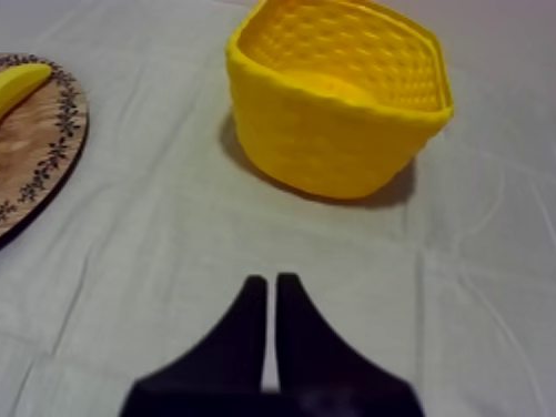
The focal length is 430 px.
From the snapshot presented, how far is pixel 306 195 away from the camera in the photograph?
36.1cm

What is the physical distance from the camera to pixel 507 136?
500mm

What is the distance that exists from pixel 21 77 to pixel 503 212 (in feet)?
1.65

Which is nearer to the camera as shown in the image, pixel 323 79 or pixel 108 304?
pixel 108 304

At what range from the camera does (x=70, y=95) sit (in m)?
0.38

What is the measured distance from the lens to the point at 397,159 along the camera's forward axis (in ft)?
1.05

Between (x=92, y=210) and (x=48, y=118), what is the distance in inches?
4.76

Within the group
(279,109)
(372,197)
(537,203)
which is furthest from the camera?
(537,203)

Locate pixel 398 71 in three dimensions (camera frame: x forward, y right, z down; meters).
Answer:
(0.442, 0.132, -0.150)

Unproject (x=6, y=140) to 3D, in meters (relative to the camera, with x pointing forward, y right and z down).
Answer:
(0.338, -0.251, -0.063)

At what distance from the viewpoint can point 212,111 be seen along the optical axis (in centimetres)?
41.3

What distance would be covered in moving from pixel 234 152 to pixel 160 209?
91 millimetres

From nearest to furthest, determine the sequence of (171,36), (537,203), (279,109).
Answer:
(279,109), (537,203), (171,36)

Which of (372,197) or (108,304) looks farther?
(372,197)

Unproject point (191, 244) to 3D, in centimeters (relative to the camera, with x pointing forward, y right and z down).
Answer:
(30.9, -6.3, 2.6)

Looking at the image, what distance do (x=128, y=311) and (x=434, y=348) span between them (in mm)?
216

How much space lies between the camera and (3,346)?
22.7 cm

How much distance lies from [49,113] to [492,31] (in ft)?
1.98

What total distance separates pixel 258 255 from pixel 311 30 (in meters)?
0.27

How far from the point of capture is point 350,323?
0.953ft

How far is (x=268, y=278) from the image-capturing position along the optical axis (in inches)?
11.88

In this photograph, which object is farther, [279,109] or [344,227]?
[344,227]

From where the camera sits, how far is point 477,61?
0.59 m
